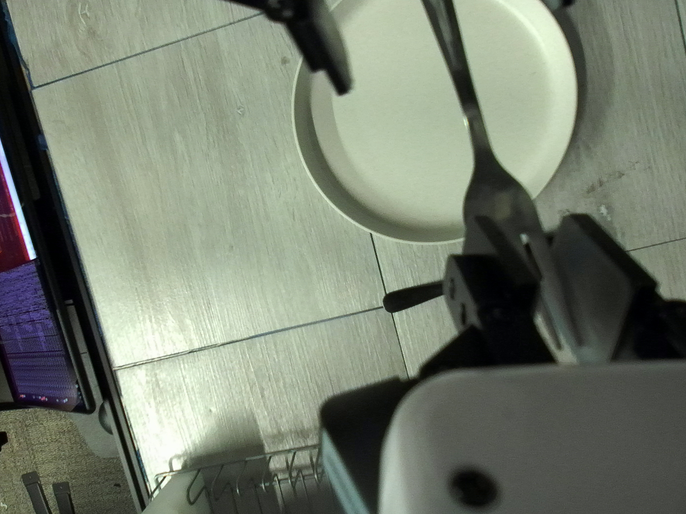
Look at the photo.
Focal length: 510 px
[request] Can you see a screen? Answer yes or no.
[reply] yes
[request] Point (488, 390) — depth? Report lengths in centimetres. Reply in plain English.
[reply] It's about 8.1 centimeters away.
